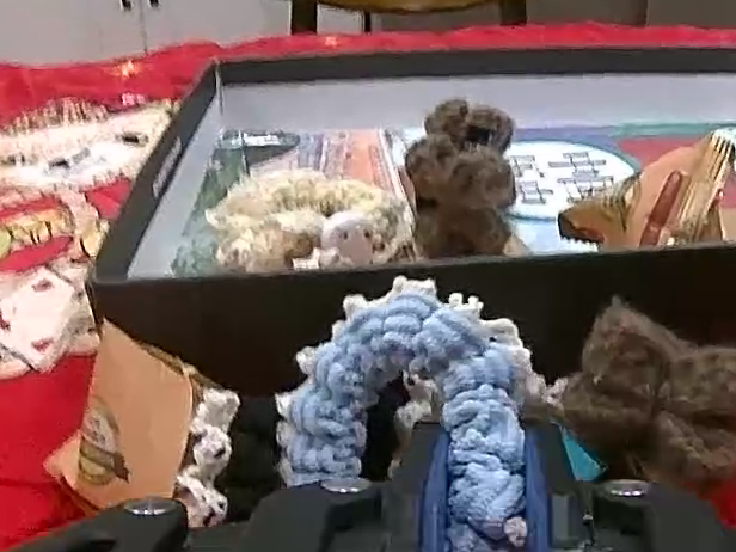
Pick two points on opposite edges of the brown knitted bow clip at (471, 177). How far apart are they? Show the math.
True size ≈ 3.6 cm
Edges: (405, 184), (513, 174)
Size in the image = √((513 − 405)² + (184 − 174)²) = 108 px
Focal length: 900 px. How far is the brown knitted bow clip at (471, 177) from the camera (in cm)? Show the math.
Distance = focal length × true size / size in the image = 900 × 3.6 / 108 = 30.0 cm
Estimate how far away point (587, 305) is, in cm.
24.1
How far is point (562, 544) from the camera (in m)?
0.10
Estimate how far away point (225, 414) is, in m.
0.18
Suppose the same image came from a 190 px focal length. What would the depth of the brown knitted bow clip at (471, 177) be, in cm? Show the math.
Distance = focal length × true size / size in the image = 190 × 3.6 / 108 = 6.3 cm
